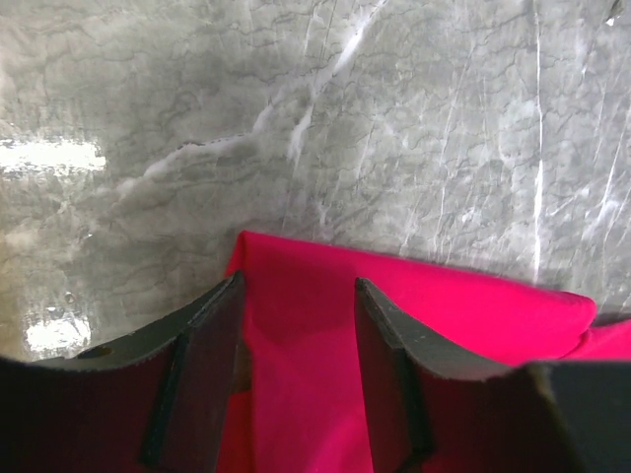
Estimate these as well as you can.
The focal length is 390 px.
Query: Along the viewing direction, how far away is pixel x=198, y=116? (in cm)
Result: Looks like 13.6 cm.
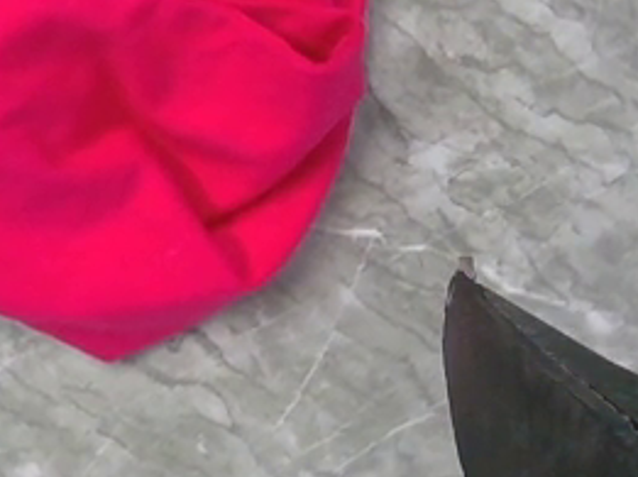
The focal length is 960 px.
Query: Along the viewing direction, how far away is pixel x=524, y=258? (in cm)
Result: Looks like 30.8 cm.
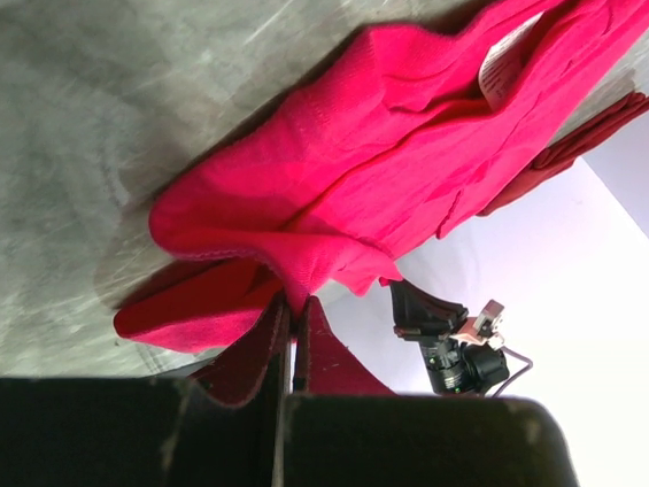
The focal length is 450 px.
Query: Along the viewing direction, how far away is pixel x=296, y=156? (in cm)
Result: Looks like 13.1 cm.
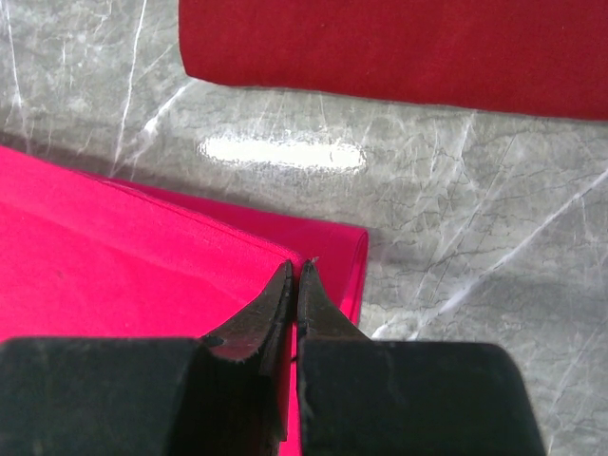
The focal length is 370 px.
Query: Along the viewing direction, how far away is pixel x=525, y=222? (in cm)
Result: Looks like 17.2 cm.
